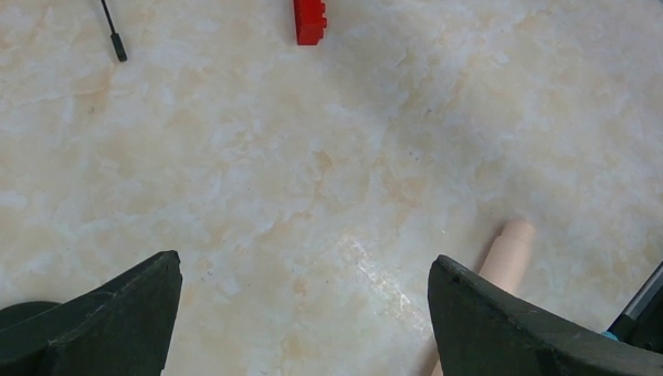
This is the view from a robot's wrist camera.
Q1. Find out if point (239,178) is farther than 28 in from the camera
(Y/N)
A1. N

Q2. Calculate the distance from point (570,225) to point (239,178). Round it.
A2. 12 in

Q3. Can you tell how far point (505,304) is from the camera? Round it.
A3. 4 in

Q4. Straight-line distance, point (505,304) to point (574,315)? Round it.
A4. 15 in

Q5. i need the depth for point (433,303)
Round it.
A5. 6 in

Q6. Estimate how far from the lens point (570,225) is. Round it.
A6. 18 in

